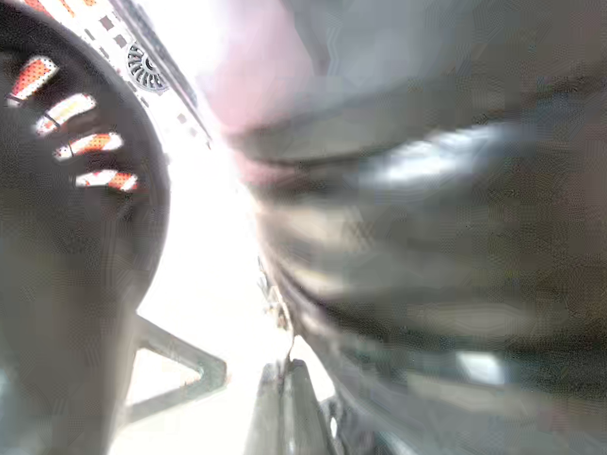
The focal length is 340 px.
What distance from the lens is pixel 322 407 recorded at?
12.0 cm

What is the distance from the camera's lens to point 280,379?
0.292 ft

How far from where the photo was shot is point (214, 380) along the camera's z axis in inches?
8.70

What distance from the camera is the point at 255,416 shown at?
0.259ft

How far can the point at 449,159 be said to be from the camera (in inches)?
1.93

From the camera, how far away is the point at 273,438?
7.3 cm
